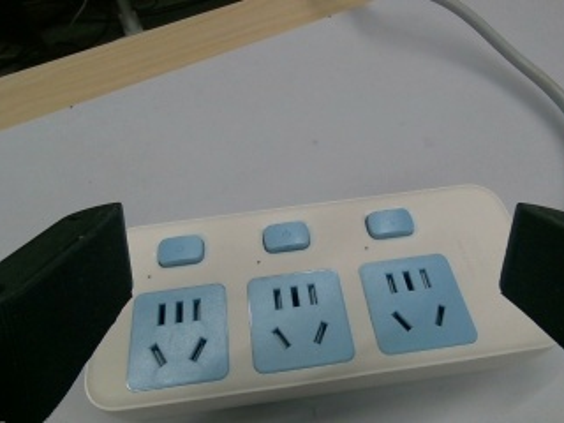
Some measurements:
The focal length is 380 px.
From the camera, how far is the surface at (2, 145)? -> 238 mm
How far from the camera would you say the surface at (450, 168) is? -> 205 mm
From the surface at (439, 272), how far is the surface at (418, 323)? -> 22 mm
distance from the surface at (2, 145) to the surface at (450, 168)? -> 267 mm
